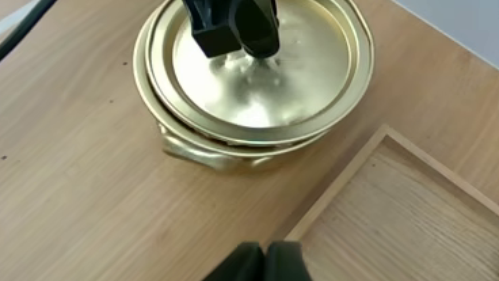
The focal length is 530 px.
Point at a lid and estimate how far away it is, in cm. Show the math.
Pixel: (235, 97)
Endpoints: (156, 92), (367, 29)
Apparent size = √((367 − 156)² + (92 − 29)²) = 220 px
Physical size ≈ 16.9 cm
Depth = focal length × physical size ÷ apparent size = 530 × 16.9 ÷ 220 = 40.7 cm
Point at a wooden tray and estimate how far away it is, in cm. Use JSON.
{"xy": [410, 249], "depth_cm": 40.3}
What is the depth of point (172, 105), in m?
0.360
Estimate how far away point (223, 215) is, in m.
0.403
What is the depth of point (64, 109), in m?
0.426
